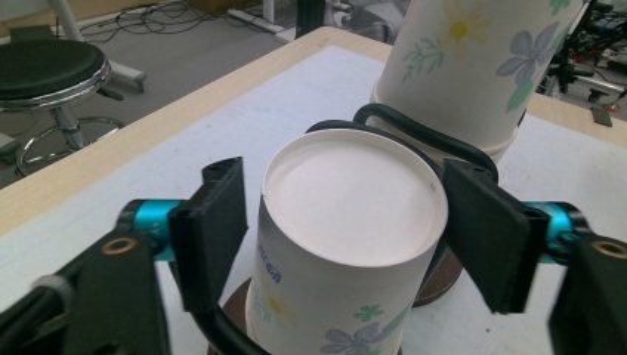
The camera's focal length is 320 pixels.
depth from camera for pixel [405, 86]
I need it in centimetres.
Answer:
13 centimetres
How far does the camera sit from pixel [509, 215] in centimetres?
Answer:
7 centimetres
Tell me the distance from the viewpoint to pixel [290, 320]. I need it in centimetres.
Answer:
9 centimetres
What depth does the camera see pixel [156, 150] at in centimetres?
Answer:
30 centimetres
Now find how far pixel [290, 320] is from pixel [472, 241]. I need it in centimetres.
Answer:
5 centimetres
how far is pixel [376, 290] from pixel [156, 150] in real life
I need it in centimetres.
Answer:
28 centimetres
